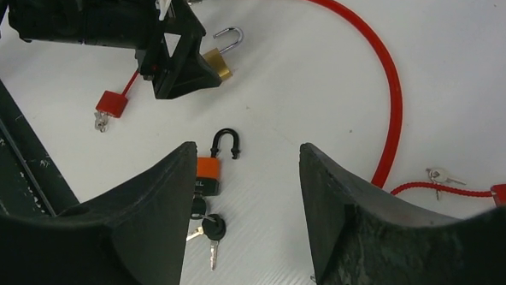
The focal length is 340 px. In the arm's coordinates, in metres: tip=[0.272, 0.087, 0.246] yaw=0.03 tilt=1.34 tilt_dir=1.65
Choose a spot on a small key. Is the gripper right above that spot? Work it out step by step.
Small key: at (214, 229)
Spot straight below the gripper: (300, 223)
Gap right in the image ≈ -0.091 m
Gap up in the image ≈ -0.005 m
Image right, in the arm's axes = (cos(yaw), sin(yaw)) = (cos(0.03), sin(0.03)) = (1.000, 0.030)
Image up, in the arm's axes = (-sin(yaw), cos(yaw)) = (-0.030, 1.000)
Move = gap right * image right + gap up * image up = -0.091 * (1.000, 0.030) + (-0.005) * (-0.030, 1.000) = (-0.091, -0.008) m
Goal = tip + move = (0.272, 0.087) + (-0.091, -0.008) = (0.181, 0.079) m
Length of the move = sqrt((-0.091)^2 + (-0.008)^2) = 0.091 m
Lined up (within 0.02 m)? 0.091 >= 0.02, so no
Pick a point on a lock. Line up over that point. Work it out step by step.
Lock: at (226, 73)
Spot straight below the gripper: (300, 223)
Gap right in the image ≈ -0.083 m
Gap up in the image ≈ 0.191 m
Image right, in the arm's axes = (cos(yaw), sin(yaw)) = (cos(0.03), sin(0.03)) = (1.000, 0.030)
Image up, in the arm's axes = (-sin(yaw), cos(yaw)) = (-0.030, 1.000)
Move = gap right * image right + gap up * image up = -0.083 * (1.000, 0.030) + 0.191 * (-0.030, 1.000) = (-0.089, 0.189) m
Goal = tip + move = (0.272, 0.087) + (-0.089, 0.189) = (0.183, 0.276) m
Length of the move = sqrt((-0.089)^2 + 0.189^2) = 0.209 m
Lined up before moving (within 0.02 m)? 0.209 >= 0.02, so no
